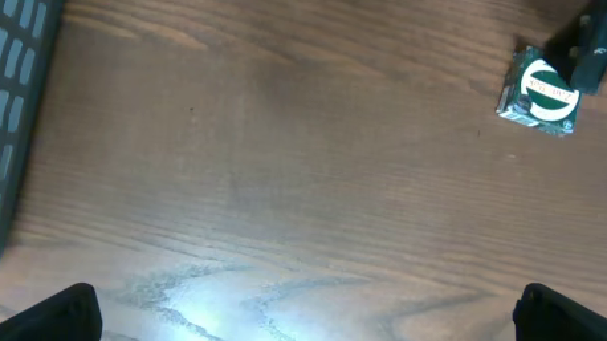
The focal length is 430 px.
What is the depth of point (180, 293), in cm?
36.9
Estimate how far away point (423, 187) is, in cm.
39.3
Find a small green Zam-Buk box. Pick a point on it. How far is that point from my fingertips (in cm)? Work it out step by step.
Where the fingertips would meet: at (300, 309), depth ≈ 9.5 cm
Small green Zam-Buk box: at (541, 101), depth ≈ 37.9 cm
Forward = object depth - fingertip depth = 37.9 - 9.5 = 28.4 cm
Right of the fingertips ≈ 21.0 cm
Down from the fingertips ≈ -8.3 cm
Distance = √(forward² + right² + down²) = √(28.4² + 21.0² + (-8.3)²) = 36.3 cm
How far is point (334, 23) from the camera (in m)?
0.40
